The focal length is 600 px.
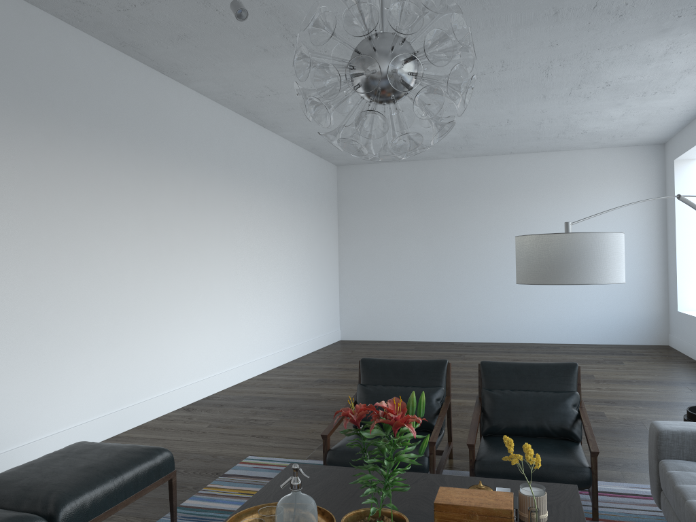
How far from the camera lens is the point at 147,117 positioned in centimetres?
549

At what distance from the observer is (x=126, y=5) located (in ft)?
14.0

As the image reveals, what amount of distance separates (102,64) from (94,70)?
0.40ft

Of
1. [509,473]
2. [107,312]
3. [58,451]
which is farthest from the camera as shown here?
[107,312]

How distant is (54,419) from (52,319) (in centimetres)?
72

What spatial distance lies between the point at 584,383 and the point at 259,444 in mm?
3921

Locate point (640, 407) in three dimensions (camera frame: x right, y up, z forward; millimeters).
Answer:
(2707, -1355, 5575)

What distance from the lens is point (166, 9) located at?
4.34 metres

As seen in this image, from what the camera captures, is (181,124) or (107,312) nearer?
(107,312)

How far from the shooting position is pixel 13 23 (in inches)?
160

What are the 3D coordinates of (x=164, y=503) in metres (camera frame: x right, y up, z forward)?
(-1.06, -1.40, 3.48)

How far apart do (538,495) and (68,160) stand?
13.0ft

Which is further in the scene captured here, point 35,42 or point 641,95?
point 641,95

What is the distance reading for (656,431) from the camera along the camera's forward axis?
2.95 m

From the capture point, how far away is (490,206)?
10407 mm

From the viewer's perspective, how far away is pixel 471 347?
9.80 m

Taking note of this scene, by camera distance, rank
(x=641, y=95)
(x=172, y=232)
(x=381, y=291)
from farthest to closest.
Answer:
(x=381, y=291) → (x=641, y=95) → (x=172, y=232)

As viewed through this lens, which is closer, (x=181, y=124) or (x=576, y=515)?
(x=576, y=515)

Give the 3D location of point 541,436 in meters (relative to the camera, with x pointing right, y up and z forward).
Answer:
(1.18, -1.08, 3.69)

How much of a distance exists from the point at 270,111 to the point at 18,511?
5.55 m

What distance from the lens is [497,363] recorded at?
13.3 feet

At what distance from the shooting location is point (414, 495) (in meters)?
2.48

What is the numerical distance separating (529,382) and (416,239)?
272 inches
